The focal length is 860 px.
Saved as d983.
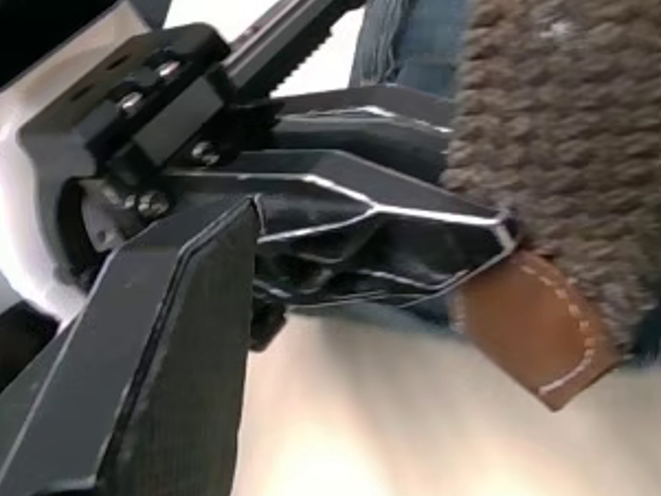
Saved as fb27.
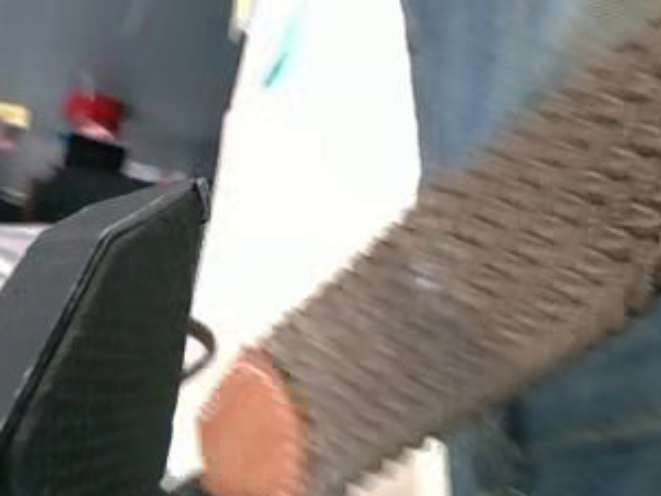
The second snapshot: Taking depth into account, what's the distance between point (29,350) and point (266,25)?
Estimated: 57.9 cm.

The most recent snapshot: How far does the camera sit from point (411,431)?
Around 12.3 cm.

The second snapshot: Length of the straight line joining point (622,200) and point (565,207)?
My estimate is 0.8 cm.

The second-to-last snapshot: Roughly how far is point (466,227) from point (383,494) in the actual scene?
~17.1 cm

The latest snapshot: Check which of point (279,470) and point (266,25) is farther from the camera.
Point (266,25) sits farther back.

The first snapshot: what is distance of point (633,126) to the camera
Maybe 9.5 cm.

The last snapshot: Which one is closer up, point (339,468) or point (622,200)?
Closer: point (622,200)

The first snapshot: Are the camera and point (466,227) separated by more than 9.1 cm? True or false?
True

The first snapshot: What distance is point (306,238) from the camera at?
13.8 cm.

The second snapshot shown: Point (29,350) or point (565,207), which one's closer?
Point (29,350) is in front.

